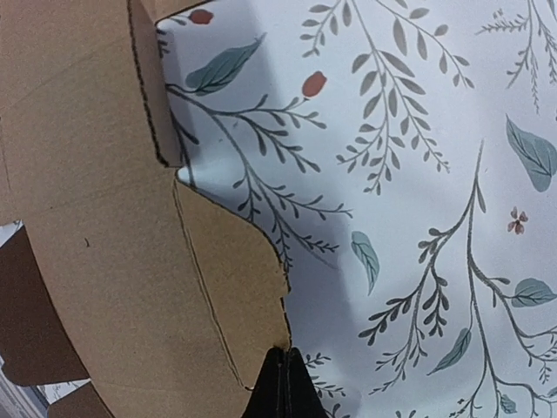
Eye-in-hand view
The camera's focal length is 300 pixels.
Question: Robot, how far are your fingertips from the plain brown cardboard paper box near [163, 287]?
(1) 10 millimeters
(2) 55 millimeters
(3) 31 millimeters
(4) 17 millimeters
Answer: 2

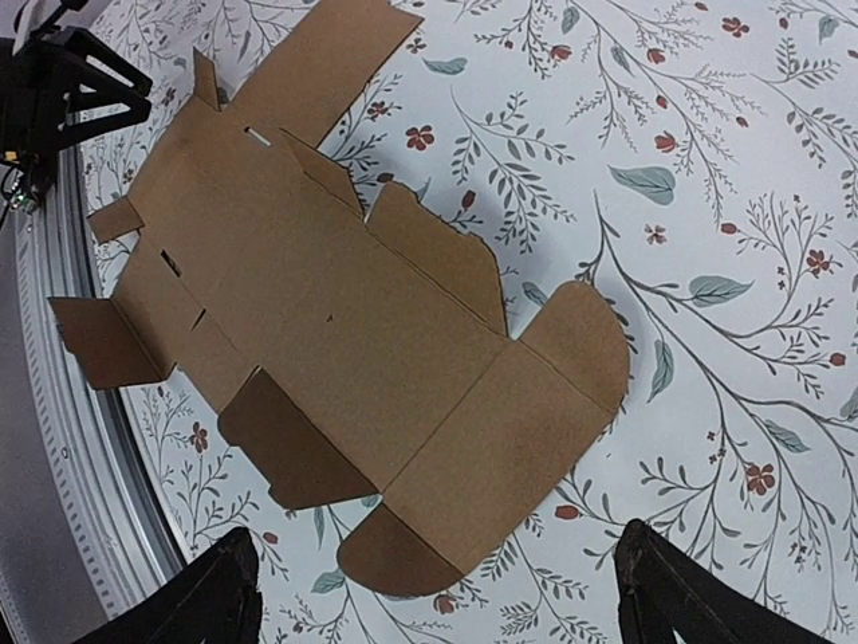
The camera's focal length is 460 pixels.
Question: Robot, how far are your fingertips from the plain brown cardboard paper box near [343, 341]?
(1) 154 millimeters
(2) 286 millimeters
Answer: 1

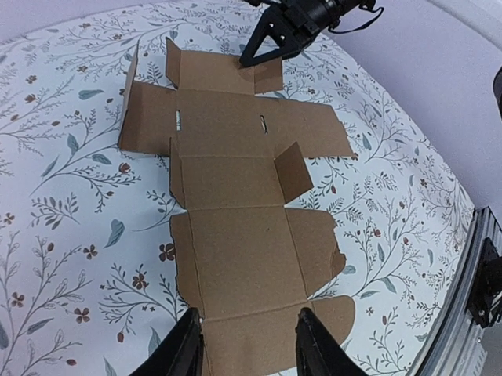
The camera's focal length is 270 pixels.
Question: Robot, how far are your fingertips from the plain brown cardboard paper box near [253, 256]?
(1) 100 millimeters
(2) 150 millimeters
Answer: 2

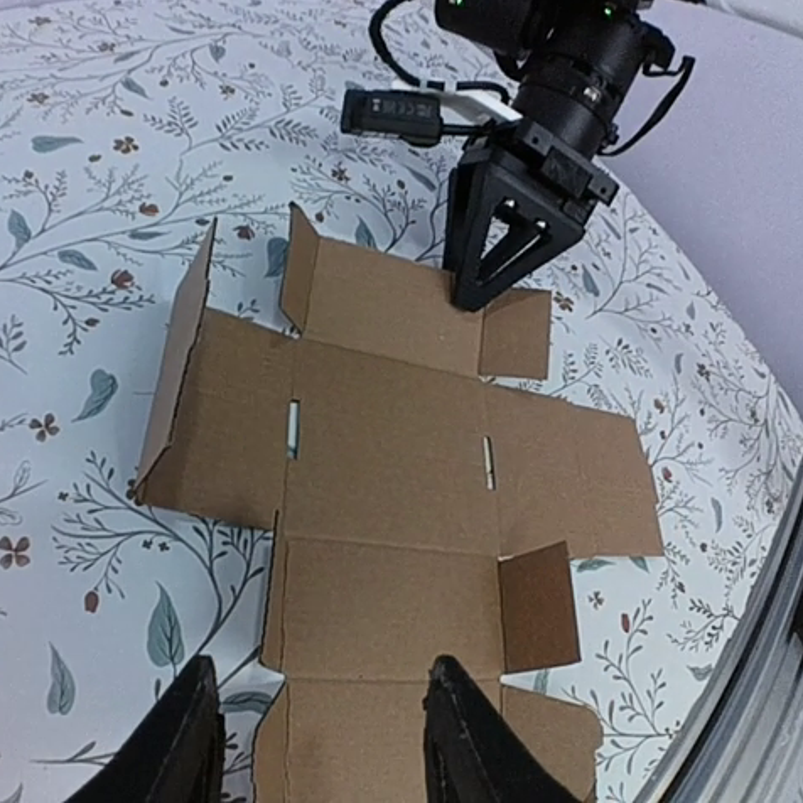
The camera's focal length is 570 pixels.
Question: Robot, how far are your fingertips from the plain brown cardboard paper box near [415, 554]?
(1) 164 millimeters
(2) 574 millimeters
(3) 1073 millimeters
(4) 307 millimeters
Answer: 1

